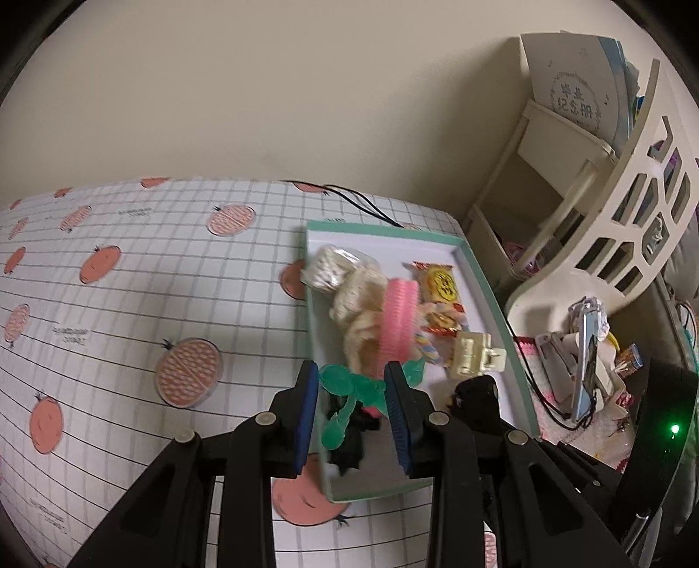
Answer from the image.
Operator: Note to self: check how much farther the tabletop at column 131, row 306 is from the camera than the green plastic toy at column 350, row 389. Round it.
Robot: 4 inches.
Operator: Note to self: check how much farther the spot at pixel column 517, row 180 is from the camera than the spot at pixel column 458, row 394. Round it.
Robot: 11 inches.
Operator: Note to self: check how much farther the spot at pixel column 323, row 116 is from the camera than the spot at pixel column 383, row 495. Round it.
Robot: 9 inches.
Operator: Note to self: check how much farther the spot at pixel column 401, row 133 is from the camera than the spot at pixel column 507, row 312. Round it.
Robot: 3 inches.
Operator: Kindly provide the distance between the tabletop at column 131, row 306 and the spot at pixel column 383, row 495. Round it.
Robot: 12 inches.
Operator: how far apart the green plastic toy at column 350, row 389 and the spot at pixel column 323, row 116
Round it.
Robot: 17 inches.
Operator: What's the camera depth reading for the spot at pixel column 396, row 76? Round it.
Robot: 13 inches.
